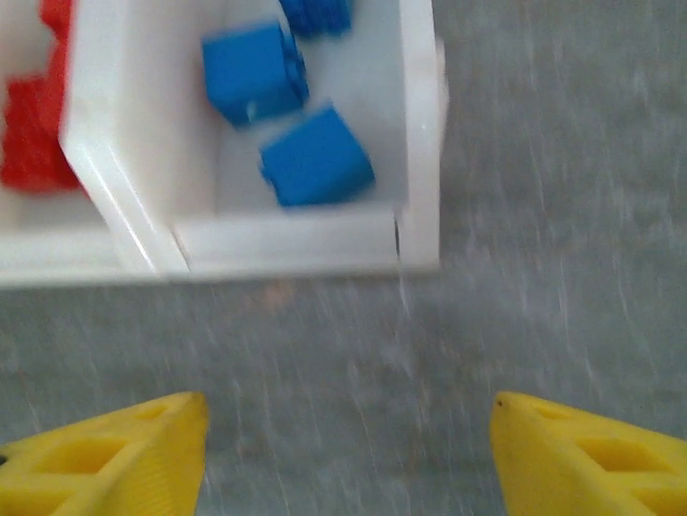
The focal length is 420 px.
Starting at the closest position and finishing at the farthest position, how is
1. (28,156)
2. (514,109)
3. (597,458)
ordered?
1. (597,458)
2. (514,109)
3. (28,156)

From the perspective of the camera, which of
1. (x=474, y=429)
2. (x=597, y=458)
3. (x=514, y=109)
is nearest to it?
(x=597, y=458)

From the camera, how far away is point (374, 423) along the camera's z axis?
0.188m

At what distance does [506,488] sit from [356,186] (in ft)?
0.447

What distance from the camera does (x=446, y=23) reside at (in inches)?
8.44

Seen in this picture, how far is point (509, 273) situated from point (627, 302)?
0.161 ft

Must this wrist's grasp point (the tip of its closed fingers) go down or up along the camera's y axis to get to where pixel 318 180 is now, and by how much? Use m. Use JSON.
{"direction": "up", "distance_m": 0.066}

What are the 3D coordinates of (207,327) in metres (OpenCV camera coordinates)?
(-0.070, 0.037, 0.211)

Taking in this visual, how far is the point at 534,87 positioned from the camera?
0.657ft

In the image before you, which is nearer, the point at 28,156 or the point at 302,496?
the point at 302,496

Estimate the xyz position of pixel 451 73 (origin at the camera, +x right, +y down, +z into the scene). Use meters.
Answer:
(0.052, -0.090, 0.209)

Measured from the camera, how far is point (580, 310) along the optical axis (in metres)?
0.180

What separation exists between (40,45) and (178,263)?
192 mm

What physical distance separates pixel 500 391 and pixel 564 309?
45 millimetres

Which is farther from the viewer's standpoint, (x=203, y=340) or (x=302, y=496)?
(x=203, y=340)

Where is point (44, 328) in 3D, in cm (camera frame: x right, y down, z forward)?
(-16.7, 4.1, 22.8)

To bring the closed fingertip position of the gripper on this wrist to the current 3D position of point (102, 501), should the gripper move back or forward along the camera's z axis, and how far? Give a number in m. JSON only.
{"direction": "back", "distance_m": 0.038}

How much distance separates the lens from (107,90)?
0.484ft

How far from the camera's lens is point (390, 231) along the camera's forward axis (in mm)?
160

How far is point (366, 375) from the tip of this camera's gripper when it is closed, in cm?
10.1

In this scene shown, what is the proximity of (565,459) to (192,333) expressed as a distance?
18.6cm

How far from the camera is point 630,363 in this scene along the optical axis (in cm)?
17.3

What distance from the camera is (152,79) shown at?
16.8 cm

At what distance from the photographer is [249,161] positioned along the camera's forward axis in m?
0.218

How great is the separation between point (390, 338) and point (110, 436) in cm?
13.6

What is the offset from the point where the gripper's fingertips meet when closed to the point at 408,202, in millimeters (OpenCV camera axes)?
(22, -54, 60)

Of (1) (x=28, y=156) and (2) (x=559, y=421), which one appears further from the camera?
(1) (x=28, y=156)
